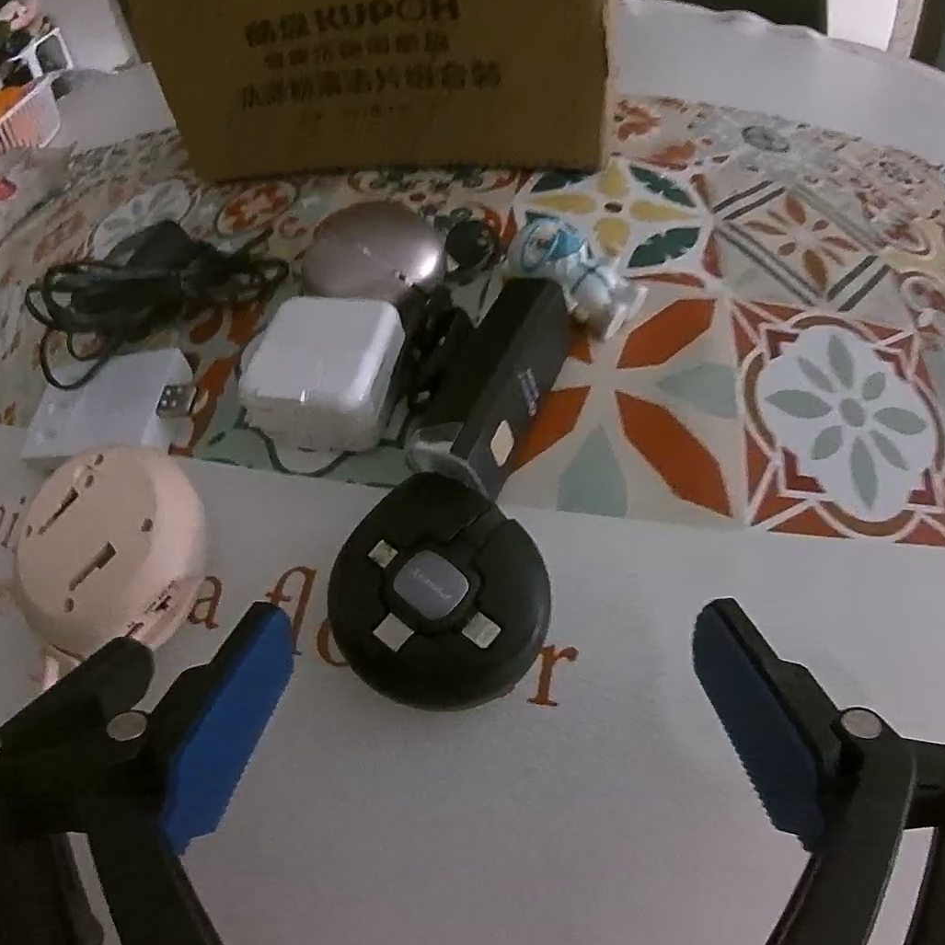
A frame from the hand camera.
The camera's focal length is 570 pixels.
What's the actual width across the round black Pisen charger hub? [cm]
5.3cm
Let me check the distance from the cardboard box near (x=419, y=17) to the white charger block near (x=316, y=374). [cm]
15.5cm
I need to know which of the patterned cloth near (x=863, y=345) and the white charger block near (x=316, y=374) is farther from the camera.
the patterned cloth
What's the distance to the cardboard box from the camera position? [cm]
17.7cm
